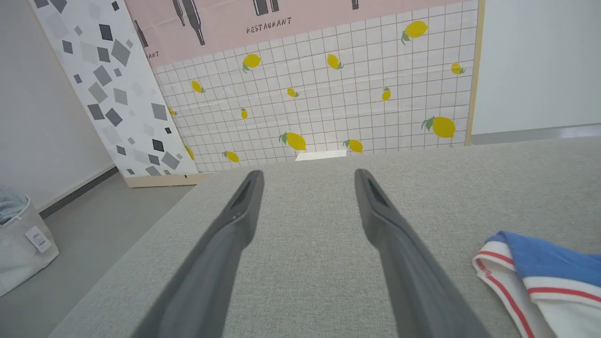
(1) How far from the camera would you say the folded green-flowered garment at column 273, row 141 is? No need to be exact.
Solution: Not in this picture.
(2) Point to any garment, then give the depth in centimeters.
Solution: column 544, row 253, 19 cm
